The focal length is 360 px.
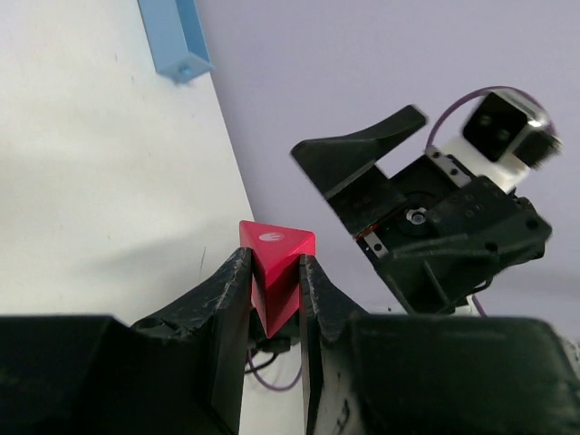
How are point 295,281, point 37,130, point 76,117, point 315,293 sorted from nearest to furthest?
point 315,293
point 295,281
point 37,130
point 76,117

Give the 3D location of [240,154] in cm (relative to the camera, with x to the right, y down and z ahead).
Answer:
(-11.6, -15.6, 83.7)

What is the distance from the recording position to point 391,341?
0.033m

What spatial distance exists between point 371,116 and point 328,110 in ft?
0.301

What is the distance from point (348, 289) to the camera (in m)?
0.800

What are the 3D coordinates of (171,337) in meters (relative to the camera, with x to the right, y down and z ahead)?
(-0.018, 0.018, 0.054)

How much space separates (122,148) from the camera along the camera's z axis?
49.3 centimetres

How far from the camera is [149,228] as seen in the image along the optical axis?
500 millimetres

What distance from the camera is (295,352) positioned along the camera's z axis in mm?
809

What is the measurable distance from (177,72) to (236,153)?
245mm

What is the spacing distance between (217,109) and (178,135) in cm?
19.3

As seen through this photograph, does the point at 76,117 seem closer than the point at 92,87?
Yes

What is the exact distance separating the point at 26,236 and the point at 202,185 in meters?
0.333

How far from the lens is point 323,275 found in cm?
11.5

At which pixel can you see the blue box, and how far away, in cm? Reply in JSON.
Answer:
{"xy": [177, 41], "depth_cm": 59.2}

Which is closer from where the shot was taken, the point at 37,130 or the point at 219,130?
the point at 37,130

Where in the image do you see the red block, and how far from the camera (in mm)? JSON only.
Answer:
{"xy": [282, 256], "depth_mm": 136}

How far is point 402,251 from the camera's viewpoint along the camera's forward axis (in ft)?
0.589

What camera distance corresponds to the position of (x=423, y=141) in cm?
70.7
